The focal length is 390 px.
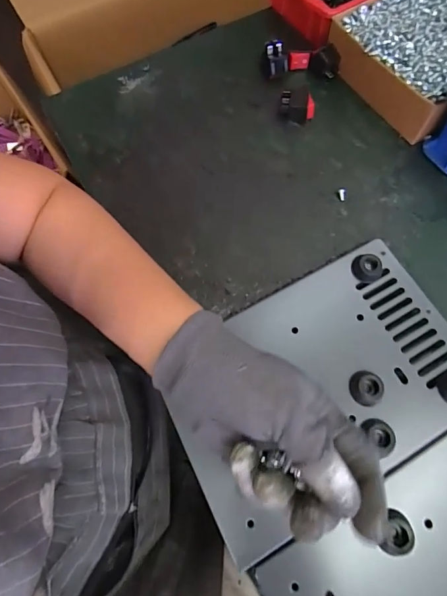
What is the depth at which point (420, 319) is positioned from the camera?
0.33 metres

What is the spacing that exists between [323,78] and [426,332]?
305 mm

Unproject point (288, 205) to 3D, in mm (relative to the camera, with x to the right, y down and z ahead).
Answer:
(67, -96, 384)

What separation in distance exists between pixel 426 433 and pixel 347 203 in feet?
0.68

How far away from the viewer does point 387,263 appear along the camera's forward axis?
346 mm

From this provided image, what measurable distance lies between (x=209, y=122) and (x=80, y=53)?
521 mm

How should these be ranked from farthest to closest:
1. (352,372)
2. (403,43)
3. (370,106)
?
1. (370,106)
2. (403,43)
3. (352,372)

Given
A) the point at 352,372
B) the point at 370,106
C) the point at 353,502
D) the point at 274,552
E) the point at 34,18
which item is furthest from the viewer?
the point at 34,18

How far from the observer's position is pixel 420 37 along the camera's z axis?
1.204 ft

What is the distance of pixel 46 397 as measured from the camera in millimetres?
266

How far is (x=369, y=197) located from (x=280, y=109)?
14.0cm

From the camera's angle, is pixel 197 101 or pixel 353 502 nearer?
pixel 353 502

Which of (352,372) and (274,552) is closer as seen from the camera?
(274,552)

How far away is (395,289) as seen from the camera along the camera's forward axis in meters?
0.34

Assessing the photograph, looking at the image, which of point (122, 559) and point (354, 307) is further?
point (122, 559)

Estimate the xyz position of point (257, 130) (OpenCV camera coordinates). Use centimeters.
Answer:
(3.9, -19.2, 41.5)

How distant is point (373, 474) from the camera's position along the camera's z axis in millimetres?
234

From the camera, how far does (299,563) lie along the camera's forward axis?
0.951ft

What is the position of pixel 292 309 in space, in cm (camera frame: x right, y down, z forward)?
(5.9, 0.6, 33.7)

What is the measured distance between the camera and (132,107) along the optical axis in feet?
1.40

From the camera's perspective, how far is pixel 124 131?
41.1cm

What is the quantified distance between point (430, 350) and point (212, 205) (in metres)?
0.23

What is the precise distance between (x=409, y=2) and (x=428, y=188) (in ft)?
0.74
